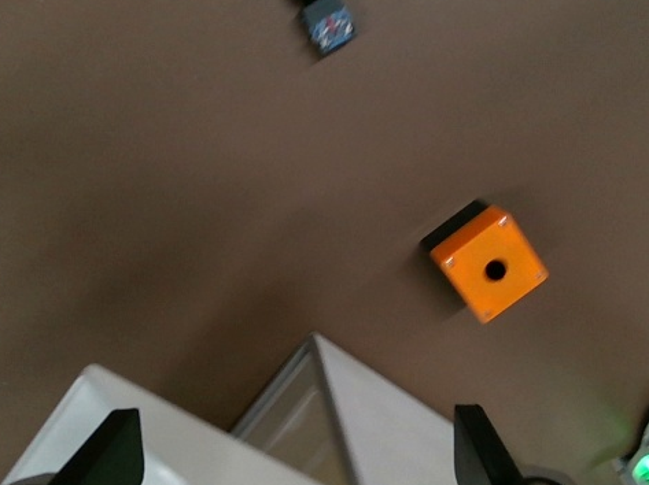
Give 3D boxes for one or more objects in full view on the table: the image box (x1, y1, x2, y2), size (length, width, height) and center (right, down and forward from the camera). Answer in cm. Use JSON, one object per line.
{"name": "orange box", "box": [421, 200, 547, 323], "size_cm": [8.1, 7.6, 6.1], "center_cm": [14.7, 1.4, 49.9]}

